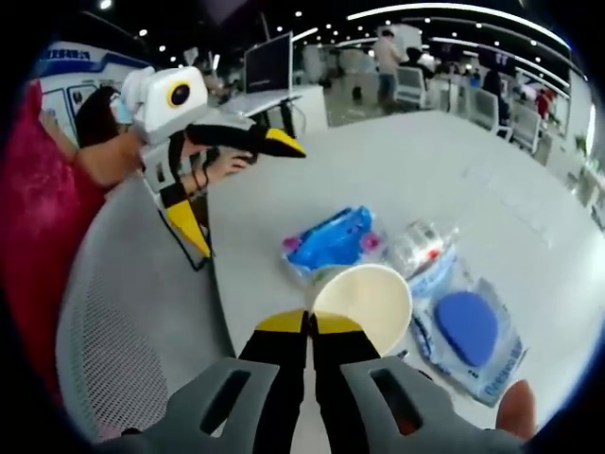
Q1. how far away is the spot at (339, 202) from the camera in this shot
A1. 36.2 centimetres

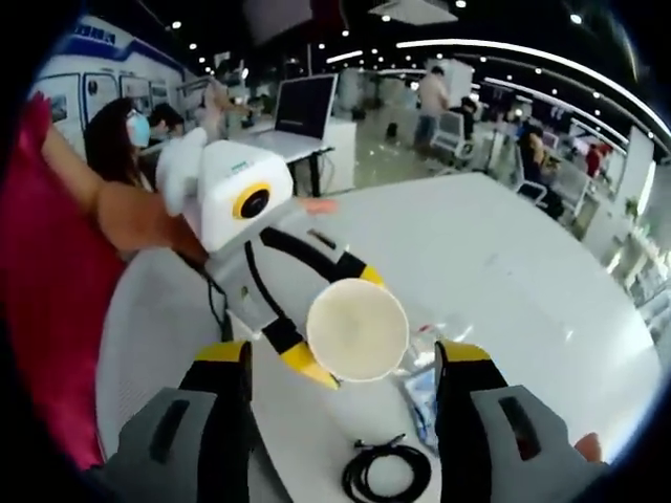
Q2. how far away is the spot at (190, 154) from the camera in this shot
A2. 9.9 centimetres

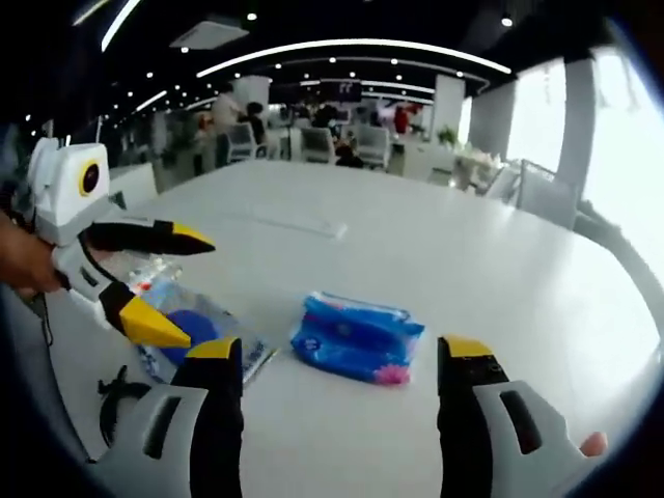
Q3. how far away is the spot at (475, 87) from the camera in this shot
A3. 346.2 centimetres

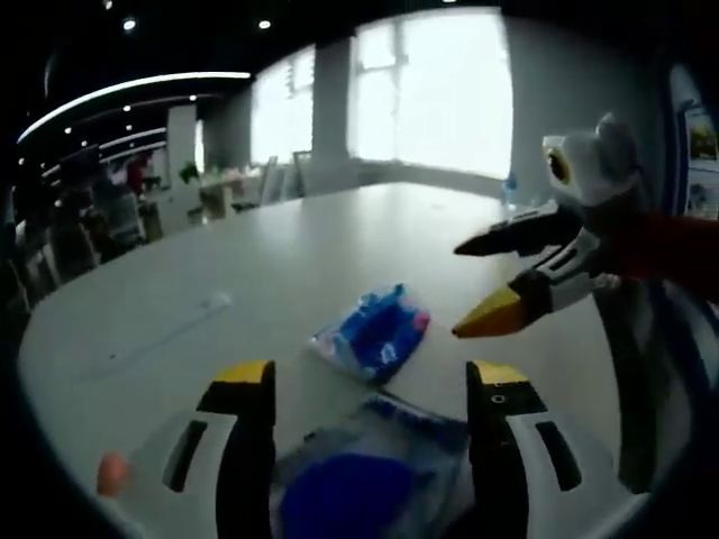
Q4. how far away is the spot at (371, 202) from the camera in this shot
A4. 102.0 centimetres

